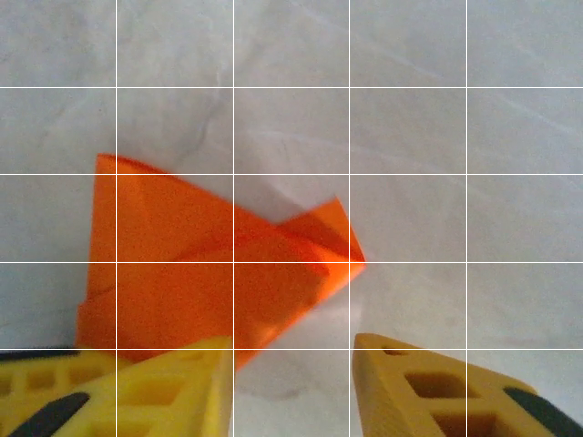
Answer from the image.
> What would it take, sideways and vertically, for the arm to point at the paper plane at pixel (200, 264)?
1 in left, 1 in up
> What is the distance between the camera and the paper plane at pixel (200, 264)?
4 in
